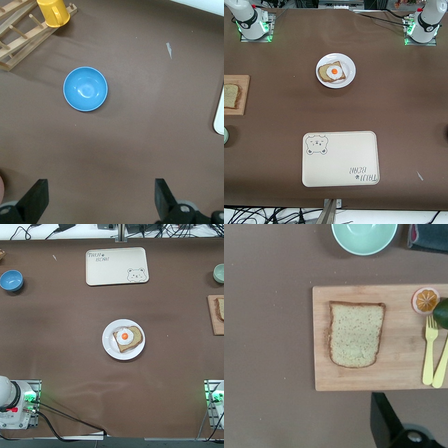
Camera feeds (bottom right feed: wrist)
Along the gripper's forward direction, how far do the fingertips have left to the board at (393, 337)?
Approximately 39.9 centimetres
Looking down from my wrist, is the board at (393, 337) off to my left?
No
